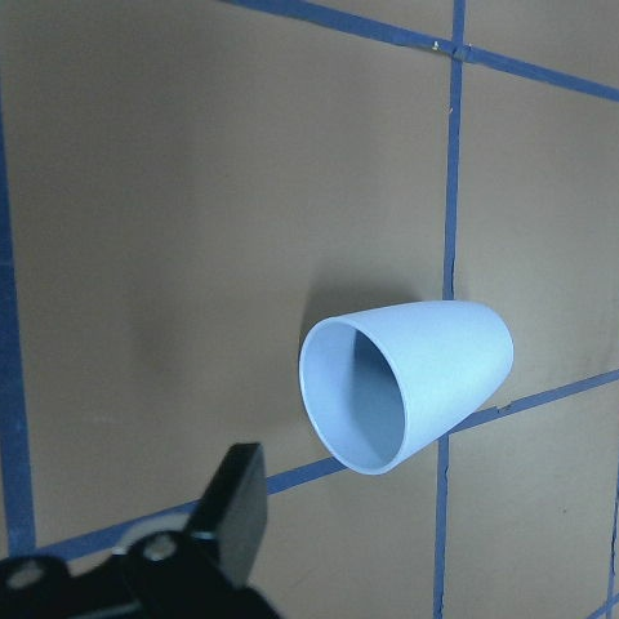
Q1. Measured side to side, is the pale blue cup larger than 0.03 m? Return a boolean.
A1. true

Q2. longest dimension the pale blue cup
Report lengths in meters.
A2. I'd put the pale blue cup at 0.113 m.

Q3. Camera-to-pale blue cup range, in meters?
A3. It's about 0.320 m away.

